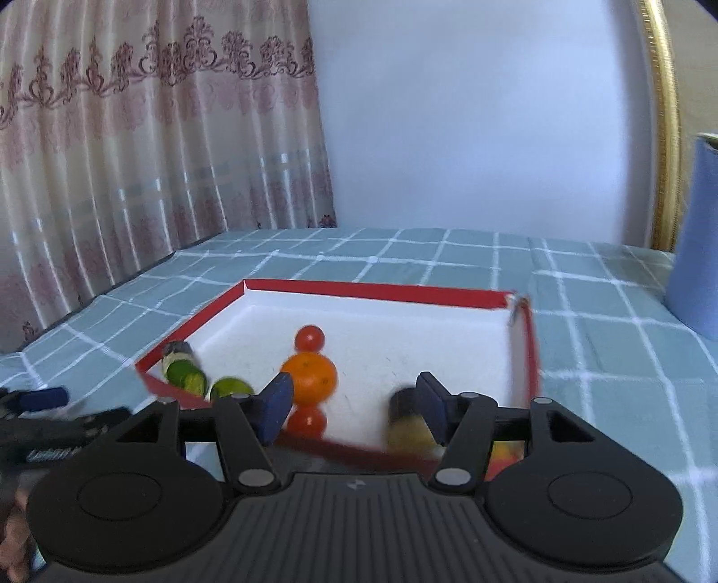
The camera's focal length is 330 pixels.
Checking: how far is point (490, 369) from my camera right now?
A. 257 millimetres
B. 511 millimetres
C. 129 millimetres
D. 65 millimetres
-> A
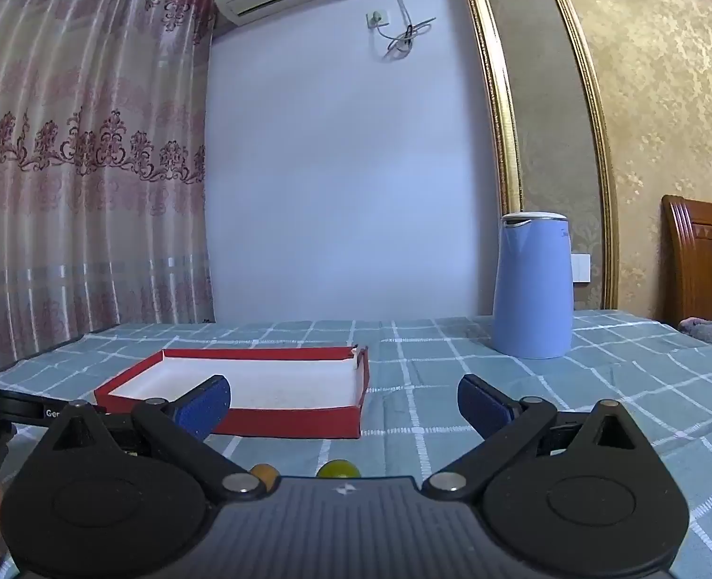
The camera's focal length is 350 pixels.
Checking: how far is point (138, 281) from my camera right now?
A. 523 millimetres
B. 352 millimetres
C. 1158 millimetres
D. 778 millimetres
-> C
